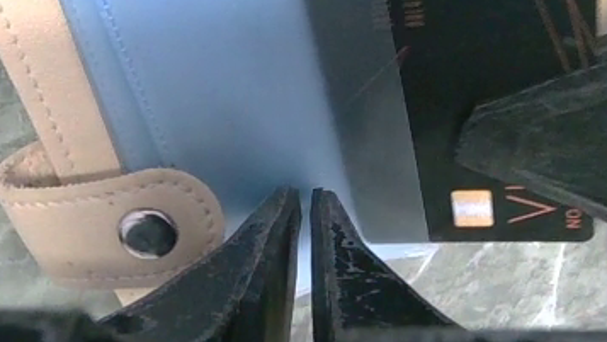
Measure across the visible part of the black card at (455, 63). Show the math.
Actual size ≈ 5.2 cm
Endpoints: (326, 79), (593, 48)
Apparent size = sqrt((593 - 326)^2 + (79 - 48)^2) = 269 px
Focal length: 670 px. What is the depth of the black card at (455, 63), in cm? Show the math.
Distance from the camera = focal length * actual size / apparent size = 670 * 5.2 / 269 = 13.0 cm
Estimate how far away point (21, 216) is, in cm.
11.5
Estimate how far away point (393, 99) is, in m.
0.140
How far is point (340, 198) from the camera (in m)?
0.154
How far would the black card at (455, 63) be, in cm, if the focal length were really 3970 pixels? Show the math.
Distance from the camera = focal length * actual size / apparent size = 3970 * 5.2 / 269 = 76.7 cm
